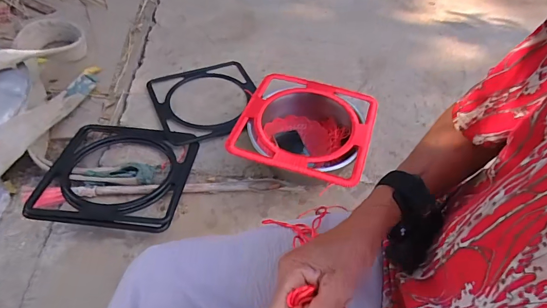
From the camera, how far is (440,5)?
1.539 metres

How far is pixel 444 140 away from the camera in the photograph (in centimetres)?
35.5

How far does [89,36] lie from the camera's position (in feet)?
4.568

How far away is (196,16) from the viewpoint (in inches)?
58.43

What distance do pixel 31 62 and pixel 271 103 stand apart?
2.548ft

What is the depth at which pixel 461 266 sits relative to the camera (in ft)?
0.915

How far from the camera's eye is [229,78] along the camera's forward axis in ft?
4.234

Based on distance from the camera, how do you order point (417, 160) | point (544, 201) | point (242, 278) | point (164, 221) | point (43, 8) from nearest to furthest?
point (544, 201)
point (417, 160)
point (242, 278)
point (164, 221)
point (43, 8)

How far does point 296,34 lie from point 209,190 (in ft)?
2.661

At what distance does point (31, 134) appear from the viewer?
39.15 inches

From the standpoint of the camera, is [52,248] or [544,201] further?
[52,248]

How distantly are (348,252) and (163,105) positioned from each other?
3.264 ft

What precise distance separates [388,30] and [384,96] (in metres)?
0.390

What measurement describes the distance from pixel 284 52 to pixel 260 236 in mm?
1066

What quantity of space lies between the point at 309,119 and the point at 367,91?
30.5cm

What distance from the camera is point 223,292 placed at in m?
0.393

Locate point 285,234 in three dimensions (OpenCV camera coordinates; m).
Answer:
(0.015, 0.096, 0.422)

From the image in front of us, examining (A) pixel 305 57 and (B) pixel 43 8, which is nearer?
(A) pixel 305 57

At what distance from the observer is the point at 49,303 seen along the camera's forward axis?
2.557 ft

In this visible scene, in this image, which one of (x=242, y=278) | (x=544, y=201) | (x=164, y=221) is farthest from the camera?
(x=164, y=221)

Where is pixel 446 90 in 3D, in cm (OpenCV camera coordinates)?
(61.7, -22.7, 123.1)

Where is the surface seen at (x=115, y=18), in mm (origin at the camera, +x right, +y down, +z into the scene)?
(-641, -551, 1498)

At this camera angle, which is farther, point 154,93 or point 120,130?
point 154,93
